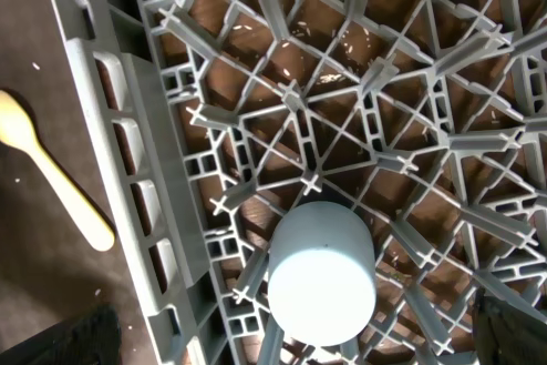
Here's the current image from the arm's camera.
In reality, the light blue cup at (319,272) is 2.2 in wide.
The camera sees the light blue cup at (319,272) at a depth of 7.3 in.
